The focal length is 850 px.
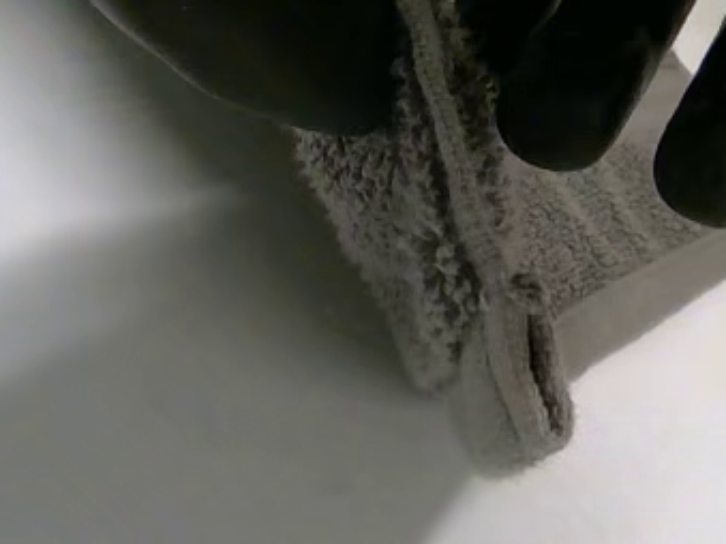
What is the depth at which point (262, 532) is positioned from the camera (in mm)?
162

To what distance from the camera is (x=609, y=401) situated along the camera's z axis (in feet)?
0.78

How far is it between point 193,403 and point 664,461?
0.14m

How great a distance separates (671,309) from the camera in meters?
0.28

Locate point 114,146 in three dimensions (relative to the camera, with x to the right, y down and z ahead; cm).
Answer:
(-5.6, -2.9, 19.8)

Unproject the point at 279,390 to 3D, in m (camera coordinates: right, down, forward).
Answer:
(-0.017, 0.025, 0.181)

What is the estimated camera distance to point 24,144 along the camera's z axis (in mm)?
186

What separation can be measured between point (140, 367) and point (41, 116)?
0.06 m

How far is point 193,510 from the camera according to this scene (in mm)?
158

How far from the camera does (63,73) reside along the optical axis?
0.665 ft

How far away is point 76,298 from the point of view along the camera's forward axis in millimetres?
171

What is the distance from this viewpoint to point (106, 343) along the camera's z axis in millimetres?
169

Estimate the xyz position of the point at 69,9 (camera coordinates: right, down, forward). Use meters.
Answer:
(-0.073, -0.066, 0.216)

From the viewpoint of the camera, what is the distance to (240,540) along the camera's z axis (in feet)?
0.52

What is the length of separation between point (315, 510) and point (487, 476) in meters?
0.04

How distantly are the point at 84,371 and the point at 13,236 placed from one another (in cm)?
3.2
